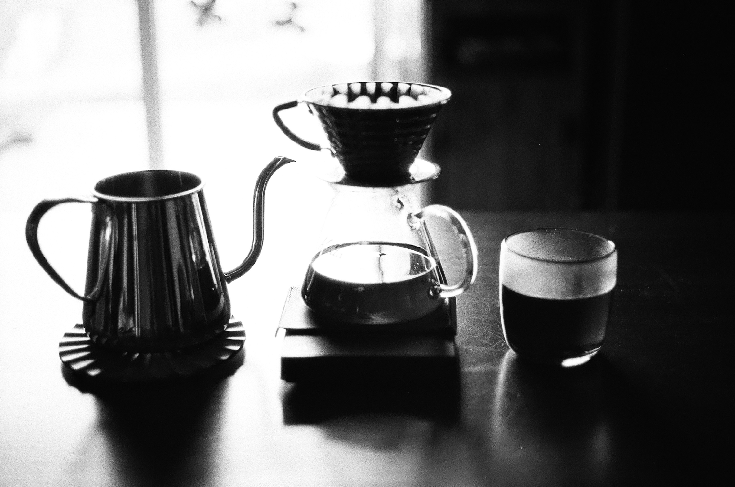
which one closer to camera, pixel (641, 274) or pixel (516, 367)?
The nearer one is pixel (516, 367).
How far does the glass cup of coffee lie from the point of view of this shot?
Roughly 82.2 centimetres from the viewpoint.
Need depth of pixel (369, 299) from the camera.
I'd estimate 84.2 centimetres.
